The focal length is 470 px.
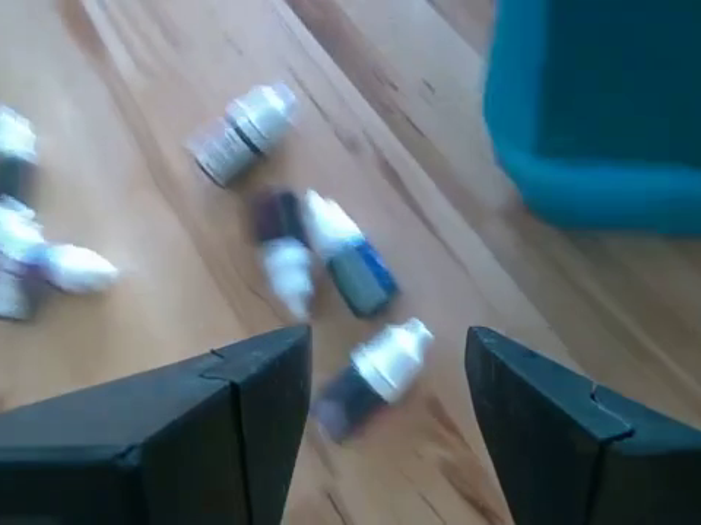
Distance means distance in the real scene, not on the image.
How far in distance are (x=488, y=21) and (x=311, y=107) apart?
0.078m

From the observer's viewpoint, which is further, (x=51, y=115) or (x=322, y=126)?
(x=51, y=115)

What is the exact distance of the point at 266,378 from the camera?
75 millimetres

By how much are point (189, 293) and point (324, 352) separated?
68 millimetres

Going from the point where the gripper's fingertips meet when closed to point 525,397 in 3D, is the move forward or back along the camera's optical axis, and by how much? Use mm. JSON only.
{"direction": "back", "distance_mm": 32}

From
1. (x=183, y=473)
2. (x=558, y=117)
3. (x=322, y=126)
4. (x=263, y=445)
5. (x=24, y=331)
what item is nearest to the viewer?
(x=183, y=473)

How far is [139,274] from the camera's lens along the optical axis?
0.216m

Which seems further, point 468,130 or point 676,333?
point 468,130

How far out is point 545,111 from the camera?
0.557 ft

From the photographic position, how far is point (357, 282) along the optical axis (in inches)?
6.45

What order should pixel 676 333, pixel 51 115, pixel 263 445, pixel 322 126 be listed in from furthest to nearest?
pixel 51 115, pixel 322 126, pixel 676 333, pixel 263 445

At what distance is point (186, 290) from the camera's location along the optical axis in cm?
20.6

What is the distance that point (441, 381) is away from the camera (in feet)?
0.537

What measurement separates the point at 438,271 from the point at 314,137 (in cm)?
7.9

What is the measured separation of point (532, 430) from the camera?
0.246 feet

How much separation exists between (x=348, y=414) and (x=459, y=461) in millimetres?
40

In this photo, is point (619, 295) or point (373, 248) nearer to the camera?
point (619, 295)

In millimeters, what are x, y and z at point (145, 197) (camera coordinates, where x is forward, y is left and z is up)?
(224, 97, 31)

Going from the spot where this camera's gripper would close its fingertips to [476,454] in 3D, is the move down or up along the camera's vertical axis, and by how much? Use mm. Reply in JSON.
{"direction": "down", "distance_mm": 45}

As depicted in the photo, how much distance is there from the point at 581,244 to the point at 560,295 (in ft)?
0.061

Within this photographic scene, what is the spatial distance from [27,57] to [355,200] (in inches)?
9.12

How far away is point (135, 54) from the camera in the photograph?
0.246 metres

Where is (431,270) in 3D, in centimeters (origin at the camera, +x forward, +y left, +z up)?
(17.3, -2.9, -0.3)

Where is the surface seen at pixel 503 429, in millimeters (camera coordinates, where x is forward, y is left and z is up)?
(86, -28, -30)

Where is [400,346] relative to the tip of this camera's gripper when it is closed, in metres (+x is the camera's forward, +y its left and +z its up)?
(0.047, -0.006, -0.009)

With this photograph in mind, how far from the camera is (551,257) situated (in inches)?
6.31

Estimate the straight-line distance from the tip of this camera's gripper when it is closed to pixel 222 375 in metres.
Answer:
0.050
